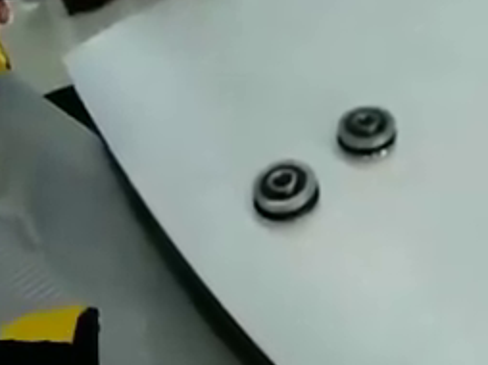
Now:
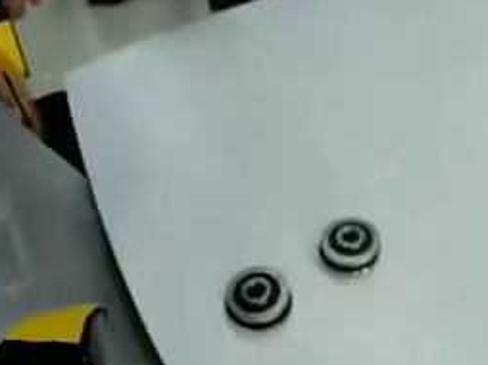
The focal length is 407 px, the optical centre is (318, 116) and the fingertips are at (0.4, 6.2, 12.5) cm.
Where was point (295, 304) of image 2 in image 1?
[322, 191]
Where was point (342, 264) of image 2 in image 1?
[361, 147]
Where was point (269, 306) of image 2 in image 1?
[296, 193]
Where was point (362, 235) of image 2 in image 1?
[377, 119]
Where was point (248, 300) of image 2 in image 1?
[275, 189]
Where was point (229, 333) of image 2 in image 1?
[258, 227]
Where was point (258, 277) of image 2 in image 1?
[282, 169]
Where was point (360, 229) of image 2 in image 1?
[374, 114]
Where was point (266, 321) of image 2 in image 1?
[294, 210]
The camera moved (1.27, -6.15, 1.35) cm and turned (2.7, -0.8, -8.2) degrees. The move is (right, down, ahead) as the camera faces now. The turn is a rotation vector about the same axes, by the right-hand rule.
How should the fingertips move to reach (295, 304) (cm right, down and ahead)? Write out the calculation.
In image 1: (322, 191)
Lens distortion: too large to triangulate
Depth: about 25.1 cm
Right of the camera: about -1.5 cm
Down from the camera: about 12.6 cm
Offset = (right, down, depth) - fingertips = (-1.5, 12.6, 25.1) - (0.4, 6.2, 12.5) = (-1.9, 6.4, 12.6) cm
If I closed now, would that point be between the fingertips? no
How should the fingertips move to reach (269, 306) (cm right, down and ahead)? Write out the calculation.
In image 1: (296, 193)
Lens distortion: too large to triangulate
Depth: about 23.2 cm
Right of the camera: about -3.0 cm
Down from the camera: about 11.8 cm
Offset = (right, down, depth) - fingertips = (-3.0, 11.8, 23.2) - (0.4, 6.2, 12.5) = (-3.4, 5.6, 10.7) cm
If I closed now, would that point be between the fingertips? no
